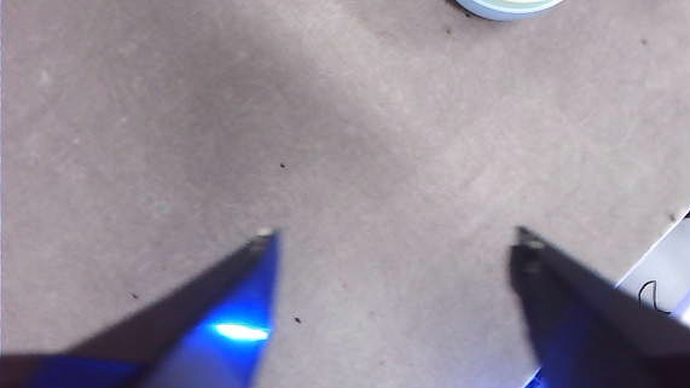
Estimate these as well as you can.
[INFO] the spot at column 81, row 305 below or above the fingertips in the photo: below
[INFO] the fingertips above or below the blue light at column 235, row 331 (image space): above
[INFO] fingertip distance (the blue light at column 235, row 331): 5.0 centimetres
